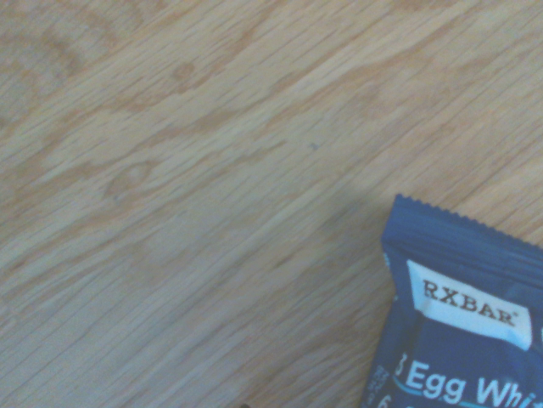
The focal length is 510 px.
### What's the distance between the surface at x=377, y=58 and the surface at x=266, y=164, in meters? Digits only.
0.042

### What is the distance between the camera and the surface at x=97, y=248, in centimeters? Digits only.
14.8

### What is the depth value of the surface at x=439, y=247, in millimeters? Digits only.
136

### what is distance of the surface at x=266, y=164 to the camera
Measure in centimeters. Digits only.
14.4

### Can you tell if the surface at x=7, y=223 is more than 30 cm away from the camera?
Nope.

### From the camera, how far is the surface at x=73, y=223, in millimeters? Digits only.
149

